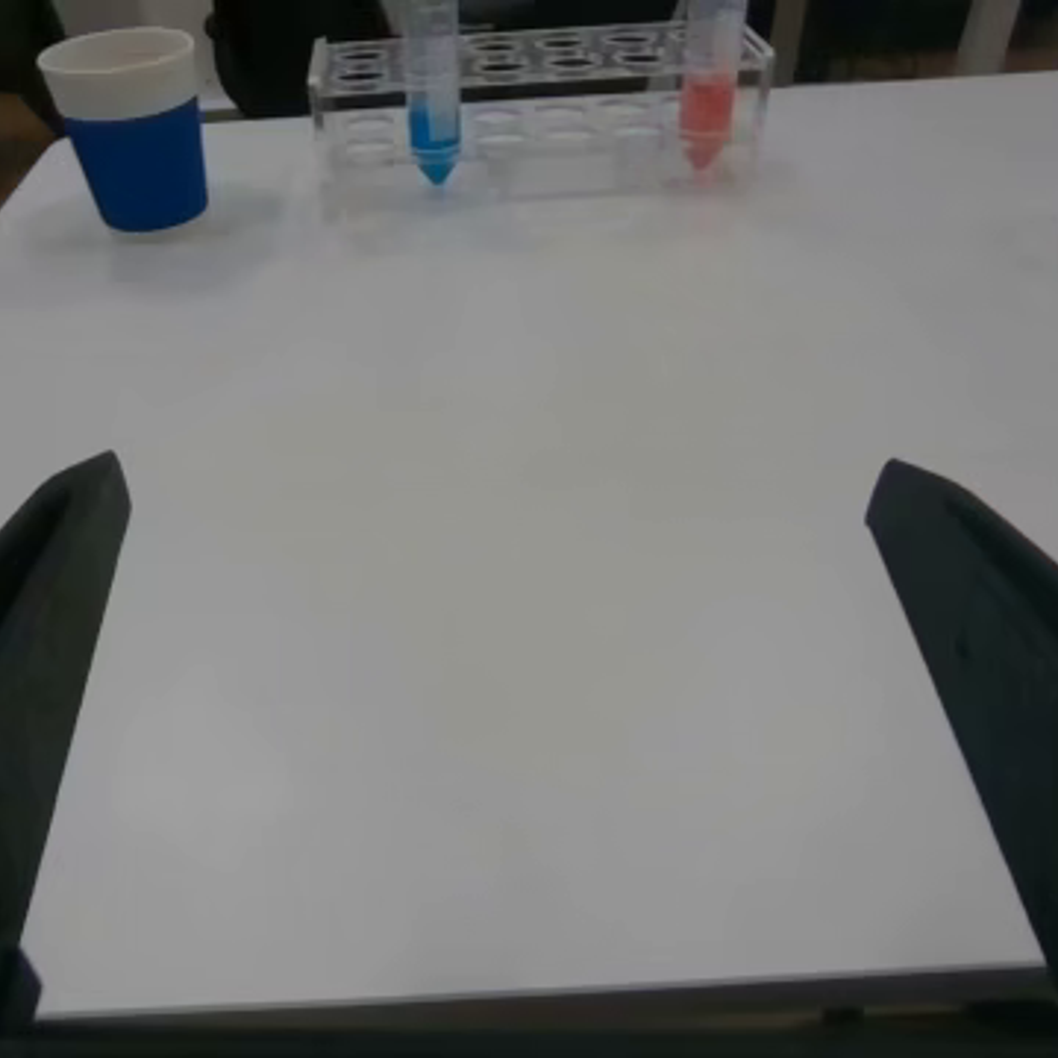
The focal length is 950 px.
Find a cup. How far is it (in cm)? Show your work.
Location: (124, 83)
Edge pixels: (70, 136), (198, 123)
Size in the image = sqrt((198 - 70)**2 + (136 - 123)**2) = 129 px
Actual size ~ 6.4 cm
Depth = focal length * actual size / size in the image = 950 * 6.4 / 129 = 47.1 cm
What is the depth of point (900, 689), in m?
0.270
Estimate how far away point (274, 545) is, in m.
0.328
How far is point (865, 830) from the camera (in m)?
0.239
